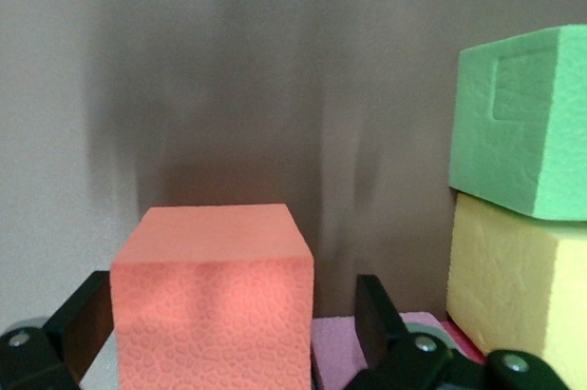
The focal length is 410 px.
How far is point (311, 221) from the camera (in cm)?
18.2
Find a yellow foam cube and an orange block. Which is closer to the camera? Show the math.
Yellow foam cube: at (523, 274), depth ≈ 13.8 cm
Orange block: at (212, 281), depth ≈ 11.7 cm
Depths: 11.7 < 13.8
Closer: orange block
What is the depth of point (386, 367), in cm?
9.2
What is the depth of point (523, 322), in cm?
13.8
